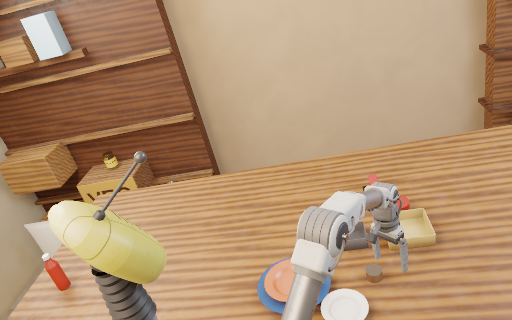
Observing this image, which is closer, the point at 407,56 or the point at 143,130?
the point at 407,56

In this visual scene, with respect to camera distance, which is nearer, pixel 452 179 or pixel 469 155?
pixel 452 179

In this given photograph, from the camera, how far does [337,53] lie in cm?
296.2

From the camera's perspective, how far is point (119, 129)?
3.105 m

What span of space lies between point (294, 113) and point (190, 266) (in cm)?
185.7

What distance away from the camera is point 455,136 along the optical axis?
2017 mm

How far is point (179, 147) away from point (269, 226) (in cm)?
163.5

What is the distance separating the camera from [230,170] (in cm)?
353.5

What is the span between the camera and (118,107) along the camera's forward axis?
3067mm

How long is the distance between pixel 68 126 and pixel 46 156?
0.300 metres

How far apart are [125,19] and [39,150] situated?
1.261 m

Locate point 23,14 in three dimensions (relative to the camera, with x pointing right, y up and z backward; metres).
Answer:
(-1.598, 1.000, -2.776)

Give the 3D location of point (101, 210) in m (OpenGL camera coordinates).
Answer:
(-0.214, -0.070, -0.559)

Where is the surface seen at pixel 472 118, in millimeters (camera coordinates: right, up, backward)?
(1674, 321, -3123)

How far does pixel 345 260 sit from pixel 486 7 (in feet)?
7.373

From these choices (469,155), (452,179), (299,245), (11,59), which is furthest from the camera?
(11,59)

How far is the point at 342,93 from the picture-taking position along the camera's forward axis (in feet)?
10.198

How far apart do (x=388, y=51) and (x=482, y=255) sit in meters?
1.940

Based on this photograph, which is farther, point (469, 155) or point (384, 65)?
point (384, 65)

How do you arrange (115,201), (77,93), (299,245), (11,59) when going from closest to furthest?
(299,245), (115,201), (11,59), (77,93)

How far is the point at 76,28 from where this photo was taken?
2794mm

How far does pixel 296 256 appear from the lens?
0.792 meters

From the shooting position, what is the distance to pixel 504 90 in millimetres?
2767
